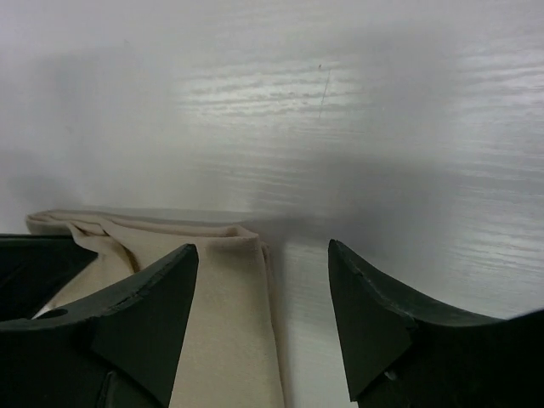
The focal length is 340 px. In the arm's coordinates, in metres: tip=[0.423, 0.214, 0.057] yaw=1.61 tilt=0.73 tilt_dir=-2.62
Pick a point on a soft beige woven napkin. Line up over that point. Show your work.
Soft beige woven napkin: at (229, 367)
Going straight down, the gripper lands at: (281, 233)
Gap right in the image ≈ -0.037 m
Gap up in the image ≈ -0.093 m
Image right, in the arm's axes = (cos(yaw), sin(yaw)) = (cos(1.61), sin(1.61)) = (-0.039, 0.999)
Image up, in the arm's axes = (-sin(yaw), cos(yaw)) = (-0.999, -0.039)
Move = gap right × image right + gap up × image up = -0.037 × (-0.039, 0.999) + (-0.093) × (-0.999, -0.039) = (0.094, -0.033) m
Target = tip + move = (0.423, 0.214) + (0.094, -0.033) = (0.517, 0.181) m
Length of the move = √(0.094² + (-0.033)²) = 0.100 m
Lined up before moving (within 0.02 m)? 0.100 ≥ 0.02, so no
